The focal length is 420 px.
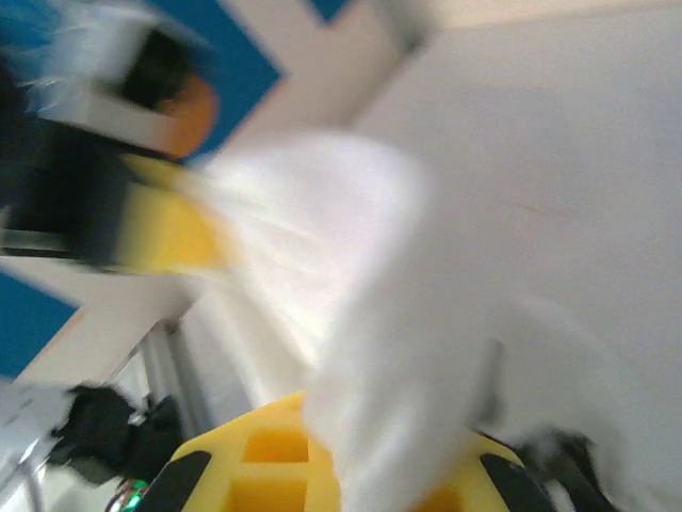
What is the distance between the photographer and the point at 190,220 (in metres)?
0.17

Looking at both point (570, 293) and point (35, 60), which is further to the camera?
point (35, 60)

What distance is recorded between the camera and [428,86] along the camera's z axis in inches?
25.97

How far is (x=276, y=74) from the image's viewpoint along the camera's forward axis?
72.4cm

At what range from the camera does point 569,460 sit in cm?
26.5

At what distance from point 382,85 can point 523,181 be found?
48.3cm

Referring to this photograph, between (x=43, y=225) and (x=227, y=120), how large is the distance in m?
0.57

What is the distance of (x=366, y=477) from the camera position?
0.190ft

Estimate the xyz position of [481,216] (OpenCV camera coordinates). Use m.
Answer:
(0.149, -0.042, 0.439)

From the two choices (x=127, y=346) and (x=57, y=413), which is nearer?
(x=57, y=413)

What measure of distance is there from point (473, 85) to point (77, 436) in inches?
25.30

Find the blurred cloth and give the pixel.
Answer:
(405,352)

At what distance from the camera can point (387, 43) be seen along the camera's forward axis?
2.620ft

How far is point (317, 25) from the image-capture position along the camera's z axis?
0.73 meters

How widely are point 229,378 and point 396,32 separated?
682 mm

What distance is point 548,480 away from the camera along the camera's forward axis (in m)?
0.26

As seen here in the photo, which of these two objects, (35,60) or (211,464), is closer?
(211,464)

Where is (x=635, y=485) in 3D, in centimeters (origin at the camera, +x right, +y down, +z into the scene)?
(17.5, 13.5, 24.4)
